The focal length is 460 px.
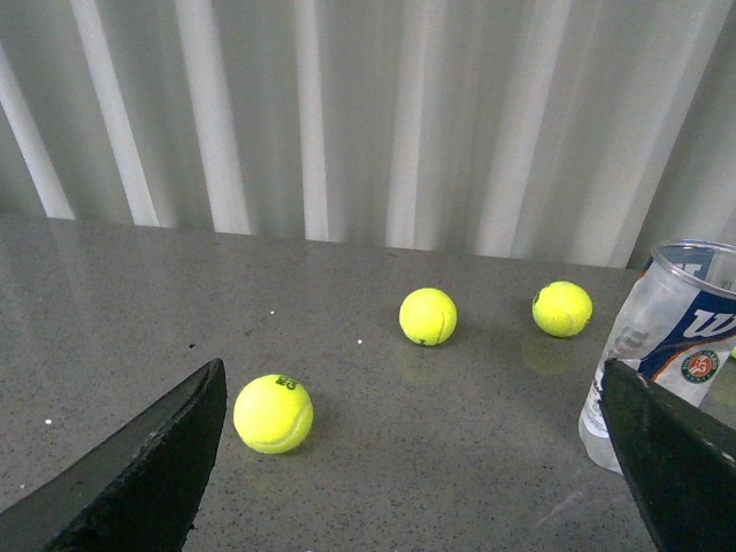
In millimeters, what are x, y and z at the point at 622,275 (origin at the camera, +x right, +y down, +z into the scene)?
(404, -12, 722)

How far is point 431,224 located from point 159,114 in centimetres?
45.1

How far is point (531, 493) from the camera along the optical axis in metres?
0.382

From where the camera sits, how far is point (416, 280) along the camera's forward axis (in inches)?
26.59

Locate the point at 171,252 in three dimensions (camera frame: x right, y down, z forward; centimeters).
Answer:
(-30.3, -4.7, 70.9)

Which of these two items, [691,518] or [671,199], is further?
[671,199]

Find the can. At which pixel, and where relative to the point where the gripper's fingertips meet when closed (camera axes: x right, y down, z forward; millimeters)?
(667, 346), offset (212, 26, 233)

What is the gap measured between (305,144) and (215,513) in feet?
1.651

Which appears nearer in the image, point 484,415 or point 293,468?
point 293,468

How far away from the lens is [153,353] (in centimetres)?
50.7

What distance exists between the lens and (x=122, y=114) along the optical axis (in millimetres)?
662

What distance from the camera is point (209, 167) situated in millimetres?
713

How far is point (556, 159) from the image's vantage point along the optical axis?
2.189 ft

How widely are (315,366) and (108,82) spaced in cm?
50.3

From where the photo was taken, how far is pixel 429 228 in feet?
2.403

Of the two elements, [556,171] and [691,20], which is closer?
[691,20]

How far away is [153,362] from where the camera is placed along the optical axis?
49.4 centimetres

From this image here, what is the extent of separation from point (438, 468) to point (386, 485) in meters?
0.049
